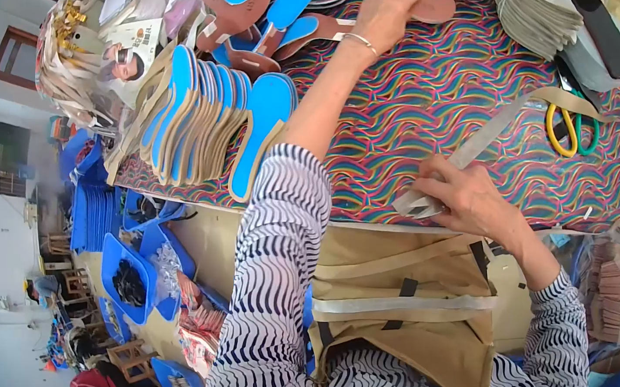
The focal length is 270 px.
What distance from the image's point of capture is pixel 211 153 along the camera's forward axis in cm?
47.7

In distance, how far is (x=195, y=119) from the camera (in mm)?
409

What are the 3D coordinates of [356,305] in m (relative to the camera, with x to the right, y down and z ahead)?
(0.078, 0.204, 0.450)

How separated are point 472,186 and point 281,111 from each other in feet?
0.99

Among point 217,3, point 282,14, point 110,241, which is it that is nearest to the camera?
point 217,3

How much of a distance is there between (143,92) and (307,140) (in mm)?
579

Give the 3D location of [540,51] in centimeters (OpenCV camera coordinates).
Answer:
(34.5, -20.7, 24.6)

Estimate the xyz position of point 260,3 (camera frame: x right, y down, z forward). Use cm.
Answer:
(-8.8, -29.7, 34.3)

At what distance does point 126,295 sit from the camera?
1.39 metres

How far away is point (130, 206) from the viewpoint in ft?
4.36

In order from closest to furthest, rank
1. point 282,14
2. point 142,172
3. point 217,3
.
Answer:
1. point 217,3
2. point 282,14
3. point 142,172

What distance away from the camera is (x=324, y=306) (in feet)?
1.58

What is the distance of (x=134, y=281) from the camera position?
146.3 cm

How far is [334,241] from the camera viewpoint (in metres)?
0.49

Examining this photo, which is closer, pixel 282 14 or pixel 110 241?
pixel 282 14

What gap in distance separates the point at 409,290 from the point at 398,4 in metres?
0.46

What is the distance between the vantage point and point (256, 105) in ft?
1.41

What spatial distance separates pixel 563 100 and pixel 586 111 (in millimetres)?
51

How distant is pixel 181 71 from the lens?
0.36 m

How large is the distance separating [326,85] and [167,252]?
1625 millimetres

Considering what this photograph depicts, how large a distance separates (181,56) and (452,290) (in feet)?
2.00

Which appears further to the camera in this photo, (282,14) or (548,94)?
(282,14)

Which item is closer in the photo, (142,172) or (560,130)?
(560,130)
